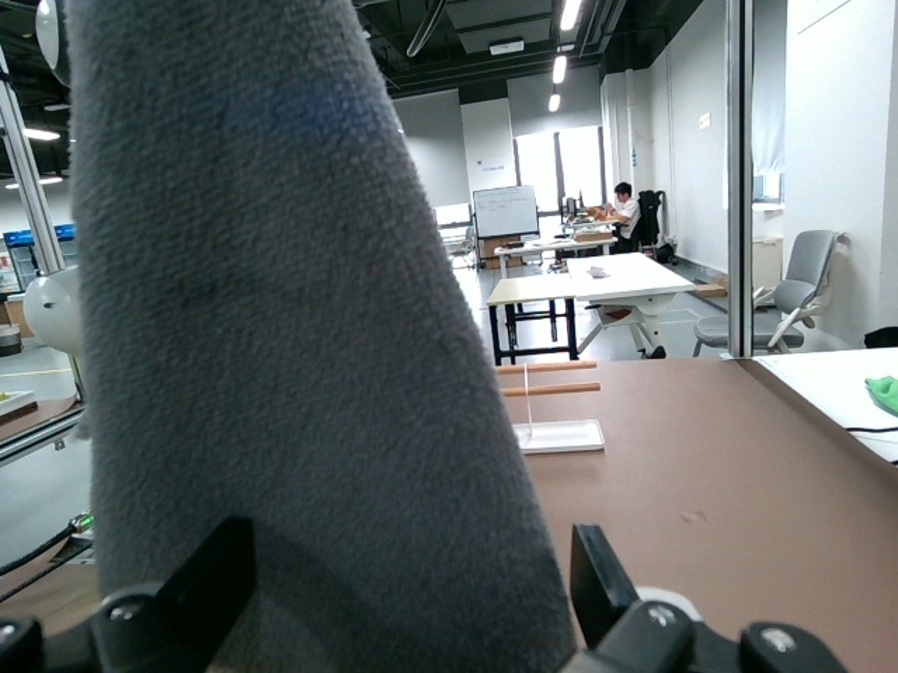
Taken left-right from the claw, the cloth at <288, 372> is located 3 cm to the left.
